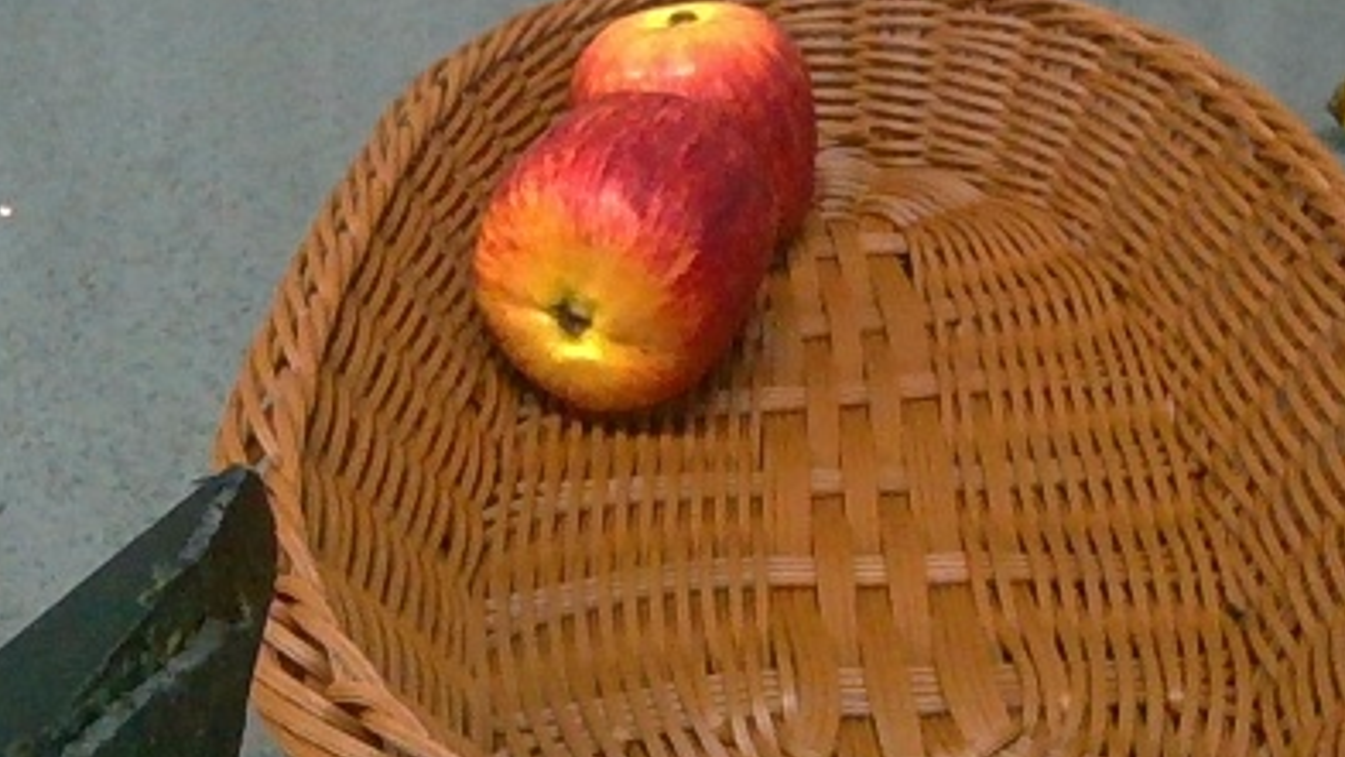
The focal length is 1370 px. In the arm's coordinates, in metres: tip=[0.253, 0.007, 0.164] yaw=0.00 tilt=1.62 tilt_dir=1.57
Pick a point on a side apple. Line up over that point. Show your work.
Side apple: at (621, 251)
Spot straight below the gripper: below the picture
Error right in the picture ≈ -0.023 m
Error up in the picture ≈ 0.176 m
Picture right, in the arm's axes = (cos(yaw), sin(yaw)) = (cos(0.00), sin(0.00)) = (1.000, 0.000)
Picture up, in the arm's axes = (-sin(yaw), cos(yaw)) = (0.000, 1.000)
Move = error right * picture right + error up * picture up = -0.023 * (1.000, 0.000) + 0.176 * (0.000, 1.000) = (-0.023, 0.176) m
Goal = tip + move = (0.253, 0.007) + (-0.023, 0.176) = (0.230, 0.183) m
Distance to move = sqrt((-0.023)^2 + 0.176^2) = 0.177 m
Lined up to begin with (within 0.02 m)? 0.177 >= 0.02, so no
